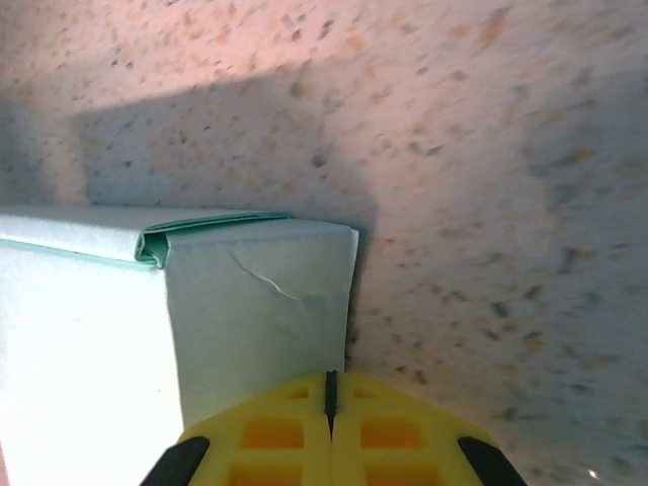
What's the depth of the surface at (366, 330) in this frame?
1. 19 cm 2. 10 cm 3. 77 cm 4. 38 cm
2
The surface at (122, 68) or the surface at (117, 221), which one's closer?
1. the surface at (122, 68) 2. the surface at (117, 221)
2
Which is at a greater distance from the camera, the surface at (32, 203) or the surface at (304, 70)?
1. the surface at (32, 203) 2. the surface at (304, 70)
1
